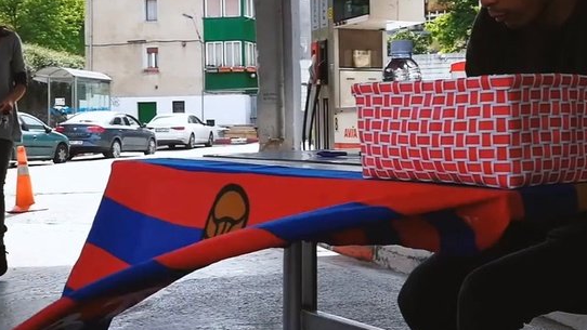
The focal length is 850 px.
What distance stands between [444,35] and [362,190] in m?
32.5

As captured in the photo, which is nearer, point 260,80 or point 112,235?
point 112,235

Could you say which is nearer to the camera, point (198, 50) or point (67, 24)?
point (198, 50)

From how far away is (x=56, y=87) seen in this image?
1655 inches

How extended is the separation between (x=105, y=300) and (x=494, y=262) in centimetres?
78

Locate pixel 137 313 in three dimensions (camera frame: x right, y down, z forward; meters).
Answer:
(-0.81, 0.77, 4.52)

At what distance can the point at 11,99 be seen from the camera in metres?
5.43

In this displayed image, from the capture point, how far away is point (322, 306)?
449cm

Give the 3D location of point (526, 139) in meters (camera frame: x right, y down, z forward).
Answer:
(0.30, -0.03, 1.08)

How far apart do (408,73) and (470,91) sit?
6.67 metres

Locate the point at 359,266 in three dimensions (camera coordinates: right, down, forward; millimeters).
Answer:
(463, 716, 6000)

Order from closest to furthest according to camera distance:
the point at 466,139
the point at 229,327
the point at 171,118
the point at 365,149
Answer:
the point at 466,139 < the point at 365,149 < the point at 229,327 < the point at 171,118

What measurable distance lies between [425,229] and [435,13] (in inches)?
2329

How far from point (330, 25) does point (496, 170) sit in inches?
380

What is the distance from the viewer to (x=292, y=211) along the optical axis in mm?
1333

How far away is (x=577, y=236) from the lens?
1.58 meters

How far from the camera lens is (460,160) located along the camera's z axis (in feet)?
3.73

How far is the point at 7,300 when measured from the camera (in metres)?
4.98

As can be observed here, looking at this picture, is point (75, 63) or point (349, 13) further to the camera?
point (75, 63)

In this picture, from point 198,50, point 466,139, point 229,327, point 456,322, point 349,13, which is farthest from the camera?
point 198,50

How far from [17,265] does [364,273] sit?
2.48 meters

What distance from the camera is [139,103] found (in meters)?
46.7

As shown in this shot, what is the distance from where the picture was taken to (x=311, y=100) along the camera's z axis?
11097 millimetres
